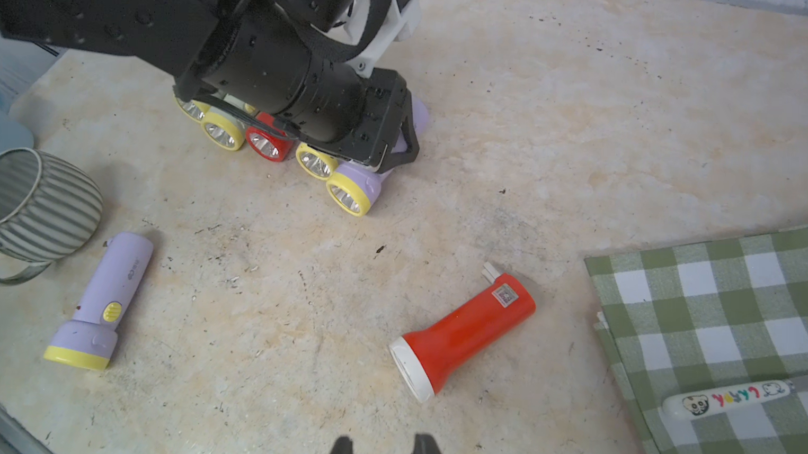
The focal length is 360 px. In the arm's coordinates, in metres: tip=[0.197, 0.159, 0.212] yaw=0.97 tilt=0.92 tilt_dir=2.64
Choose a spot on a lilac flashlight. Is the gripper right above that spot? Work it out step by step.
Lilac flashlight: at (356, 178)
Going straight down, the gripper lands at: (423, 432)
Gap right in the picture ≈ -0.051 m
Gap up in the picture ≈ 0.192 m
Picture right, in the arm's axes = (cos(yaw), sin(yaw)) = (cos(0.97), sin(0.97)) = (0.565, 0.825)
Picture up, in the arm's axes = (-sin(yaw), cos(yaw)) = (-0.825, 0.565)
Move = gap right × picture right + gap up × picture up = -0.051 × (0.565, 0.825) + 0.192 × (-0.825, 0.565) = (-0.187, 0.066) m
Goal = tip + move = (0.197, 0.159) + (-0.187, 0.066) = (0.010, 0.225) m
Distance to move = √((-0.187)² + 0.066²) = 0.198 m
Lined up (within 0.02 m)? 0.198 ≥ 0.02, so no
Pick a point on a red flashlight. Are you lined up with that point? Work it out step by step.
Red flashlight: at (467, 337)
Going straight down, the gripper lands at: (423, 432)
Gap right in the picture ≈ 0.036 m
Gap up in the picture ≈ 0.060 m
Picture right, in the arm's axes = (cos(yaw), sin(yaw)) = (cos(0.97), sin(0.97)) = (0.565, 0.825)
Picture up, in the arm's axes = (-sin(yaw), cos(yaw)) = (-0.825, 0.565)
Move = gap right × picture right + gap up × picture up = 0.036 × (0.565, 0.825) + 0.060 × (-0.825, 0.565) = (-0.029, 0.064) m
Goal = tip + move = (0.197, 0.159) + (-0.029, 0.064) = (0.168, 0.223) m
Distance to move = √((-0.029)² + 0.064²) = 0.070 m
Lined up (within 0.02 m)? 0.070 ≥ 0.02, so no
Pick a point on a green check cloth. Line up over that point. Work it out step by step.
Green check cloth: at (764, 342)
Going straight down, the gripper lands at: (423, 432)
Gap right in the picture ≈ 0.243 m
Gap up in the picture ≈ 0.055 m
Picture right, in the arm's axes = (cos(yaw), sin(yaw)) = (cos(0.97), sin(0.97)) = (0.565, 0.825)
Picture up, in the arm's axes = (-sin(yaw), cos(yaw)) = (-0.825, 0.565)
Move = gap right × picture right + gap up × picture up = 0.243 × (0.565, 0.825) + 0.055 × (-0.825, 0.565) = (0.092, 0.232) m
Goal = tip + move = (0.197, 0.159) + (0.092, 0.232) = (0.289, 0.391) m
Distance to move = √(0.092² + 0.232²) = 0.250 m
Lined up already (within 0.02 m)? 0.250 ≥ 0.02, so no
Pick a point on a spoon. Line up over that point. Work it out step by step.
Spoon: at (764, 386)
Going straight down, the gripper lands at: (423, 432)
Gap right in the picture ≈ 0.227 m
Gap up in the picture ≈ 0.027 m
Picture right, in the arm's axes = (cos(yaw), sin(yaw)) = (cos(0.97), sin(0.97)) = (0.565, 0.825)
Picture up, in the arm's axes = (-sin(yaw), cos(yaw)) = (-0.825, 0.565)
Move = gap right × picture right + gap up × picture up = 0.227 × (0.565, 0.825) + 0.027 × (-0.825, 0.565) = (0.106, 0.203) m
Goal = tip + move = (0.197, 0.159) + (0.106, 0.203) = (0.303, 0.362) m
Distance to move = √(0.106² + 0.203²) = 0.229 m
Lined up already (within 0.02 m)? 0.229 ≥ 0.02, so no
